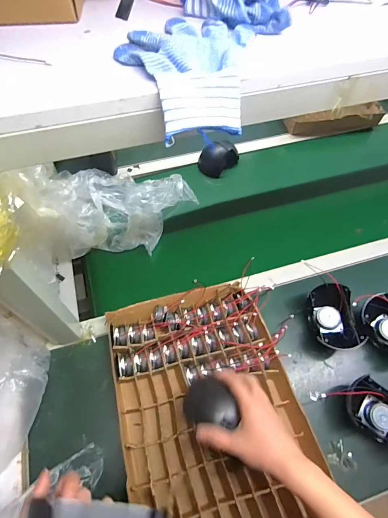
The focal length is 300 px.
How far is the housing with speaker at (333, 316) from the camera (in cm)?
64.1
